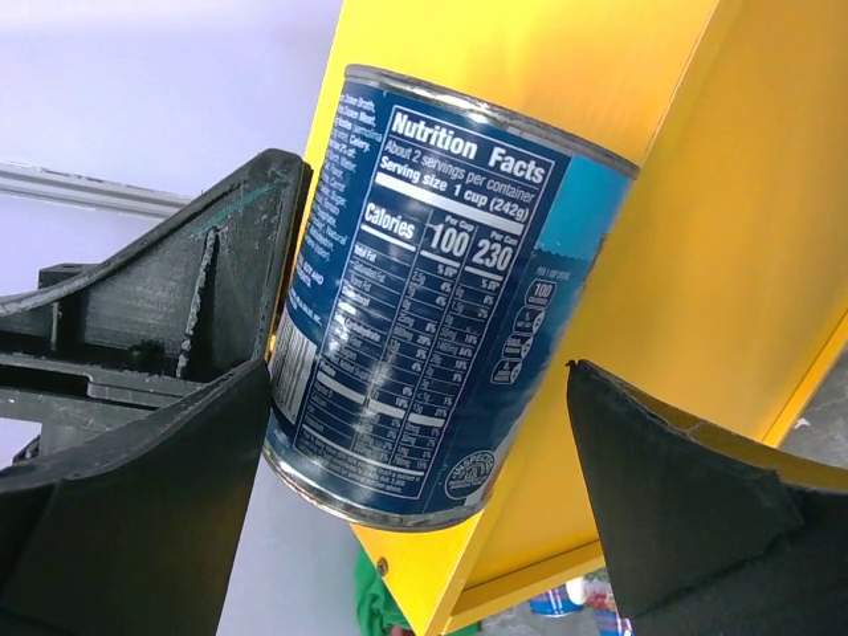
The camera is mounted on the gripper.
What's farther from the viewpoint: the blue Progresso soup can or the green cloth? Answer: As for the blue Progresso soup can and the green cloth, the farther away is the green cloth.
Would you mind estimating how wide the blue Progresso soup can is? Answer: The real width of the blue Progresso soup can is roughly 2.8 inches.
